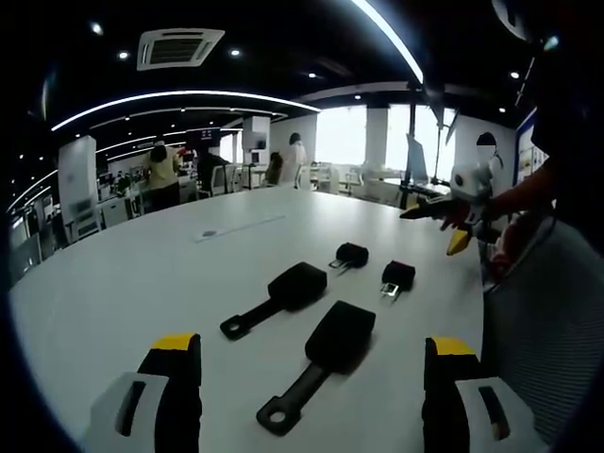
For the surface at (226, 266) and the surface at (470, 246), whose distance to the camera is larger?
the surface at (470, 246)
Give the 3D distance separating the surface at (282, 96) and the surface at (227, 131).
approximately 2191 millimeters
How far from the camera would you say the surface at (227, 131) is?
approximately 5135 millimeters
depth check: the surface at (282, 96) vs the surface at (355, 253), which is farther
the surface at (282, 96)
